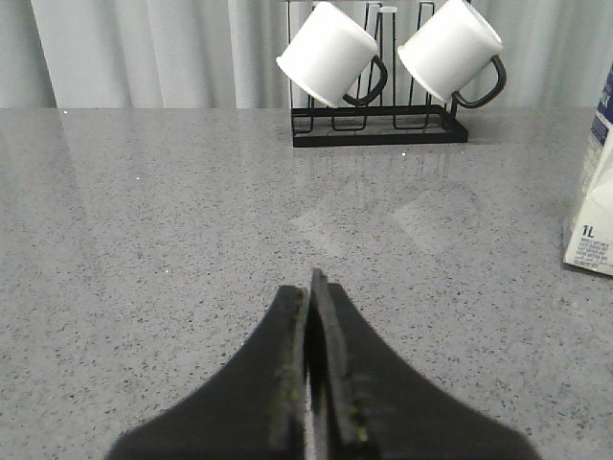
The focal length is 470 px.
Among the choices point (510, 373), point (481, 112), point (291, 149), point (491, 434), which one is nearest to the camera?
point (491, 434)

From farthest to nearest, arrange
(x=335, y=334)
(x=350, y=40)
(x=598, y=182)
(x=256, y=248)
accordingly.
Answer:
(x=350, y=40), (x=256, y=248), (x=598, y=182), (x=335, y=334)

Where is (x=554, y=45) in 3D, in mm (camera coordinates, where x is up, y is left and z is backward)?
(252, -382, -733)

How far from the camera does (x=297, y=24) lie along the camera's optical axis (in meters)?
0.699

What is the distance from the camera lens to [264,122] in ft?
2.300

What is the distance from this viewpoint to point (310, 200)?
47.1cm

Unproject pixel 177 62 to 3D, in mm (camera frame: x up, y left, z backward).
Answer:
(229, 204, -742)

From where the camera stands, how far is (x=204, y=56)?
0.747 m

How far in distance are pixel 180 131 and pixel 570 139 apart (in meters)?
0.522

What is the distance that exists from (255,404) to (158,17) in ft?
2.453

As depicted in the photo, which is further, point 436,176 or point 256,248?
point 436,176

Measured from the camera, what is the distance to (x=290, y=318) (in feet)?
0.328

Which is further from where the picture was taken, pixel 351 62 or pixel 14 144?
pixel 14 144

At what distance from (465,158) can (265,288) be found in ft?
1.077

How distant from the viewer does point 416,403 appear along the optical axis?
67 mm

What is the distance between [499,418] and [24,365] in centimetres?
27.2

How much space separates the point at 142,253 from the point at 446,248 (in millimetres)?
252

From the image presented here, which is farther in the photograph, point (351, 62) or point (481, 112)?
point (481, 112)

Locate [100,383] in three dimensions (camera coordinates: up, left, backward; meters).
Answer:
(-0.100, 0.119, -0.271)

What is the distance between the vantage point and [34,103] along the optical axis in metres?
0.791

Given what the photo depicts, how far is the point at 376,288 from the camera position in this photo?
343mm

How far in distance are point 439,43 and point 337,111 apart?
20.4 cm

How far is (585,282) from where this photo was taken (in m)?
0.346
